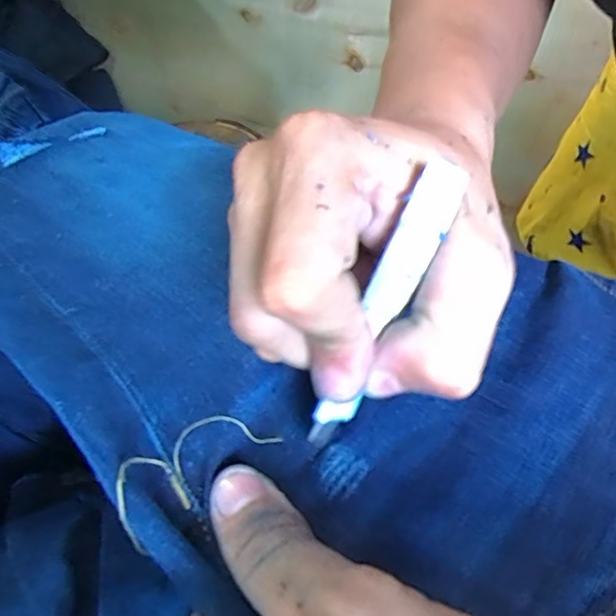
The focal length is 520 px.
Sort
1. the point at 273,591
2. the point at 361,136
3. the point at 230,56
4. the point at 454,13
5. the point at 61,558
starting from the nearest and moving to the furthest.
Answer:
the point at 273,591, the point at 361,136, the point at 454,13, the point at 61,558, the point at 230,56

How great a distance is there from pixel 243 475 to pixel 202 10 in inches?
44.04

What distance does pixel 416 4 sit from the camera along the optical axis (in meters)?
0.287

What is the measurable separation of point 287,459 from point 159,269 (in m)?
0.104

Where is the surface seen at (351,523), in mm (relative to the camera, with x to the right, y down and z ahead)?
(12, 62, 151)

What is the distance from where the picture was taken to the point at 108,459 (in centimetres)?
15.5

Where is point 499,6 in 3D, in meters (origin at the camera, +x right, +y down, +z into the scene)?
(0.099, -0.156, 0.266)

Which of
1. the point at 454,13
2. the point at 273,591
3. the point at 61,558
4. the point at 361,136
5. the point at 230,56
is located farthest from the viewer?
the point at 230,56

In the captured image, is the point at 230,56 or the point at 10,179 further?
the point at 230,56

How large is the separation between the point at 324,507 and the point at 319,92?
1.033 m

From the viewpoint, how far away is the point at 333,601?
107 millimetres

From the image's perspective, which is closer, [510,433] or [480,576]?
[480,576]

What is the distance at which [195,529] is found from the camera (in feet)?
0.498

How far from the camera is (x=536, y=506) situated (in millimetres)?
149

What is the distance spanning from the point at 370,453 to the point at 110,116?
0.896 ft

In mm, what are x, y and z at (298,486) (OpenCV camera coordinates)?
(-3, 55, 160)

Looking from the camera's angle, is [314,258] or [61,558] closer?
[314,258]

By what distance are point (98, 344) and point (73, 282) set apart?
4.0 cm

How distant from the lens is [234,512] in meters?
0.144

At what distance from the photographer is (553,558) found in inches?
5.34

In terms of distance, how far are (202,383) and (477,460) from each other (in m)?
0.093

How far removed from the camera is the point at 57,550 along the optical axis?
1.164 ft

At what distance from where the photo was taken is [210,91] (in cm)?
116.0
